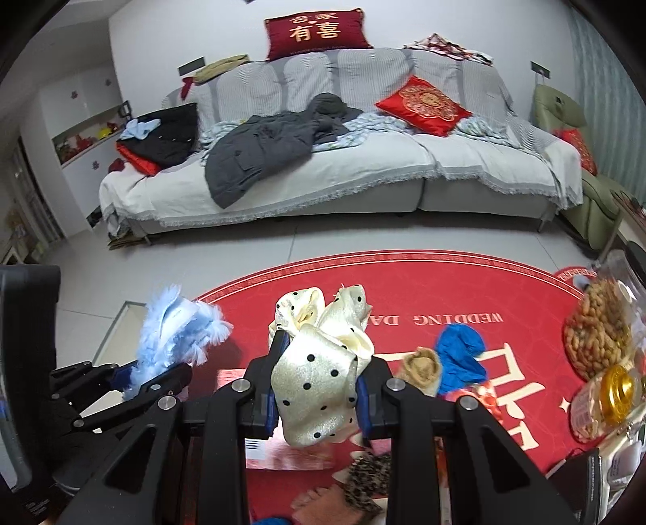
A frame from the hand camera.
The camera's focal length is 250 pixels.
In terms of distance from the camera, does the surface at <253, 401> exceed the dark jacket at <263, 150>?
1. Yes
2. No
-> 2
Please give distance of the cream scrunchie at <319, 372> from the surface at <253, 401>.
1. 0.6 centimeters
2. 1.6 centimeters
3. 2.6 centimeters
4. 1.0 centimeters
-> 3
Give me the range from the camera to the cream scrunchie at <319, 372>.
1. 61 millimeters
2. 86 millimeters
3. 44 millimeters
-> 2
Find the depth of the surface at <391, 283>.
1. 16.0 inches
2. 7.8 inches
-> 1
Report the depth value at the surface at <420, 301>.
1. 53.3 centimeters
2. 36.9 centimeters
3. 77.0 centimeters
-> 2
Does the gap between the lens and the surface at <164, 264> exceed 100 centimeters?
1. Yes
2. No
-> 1
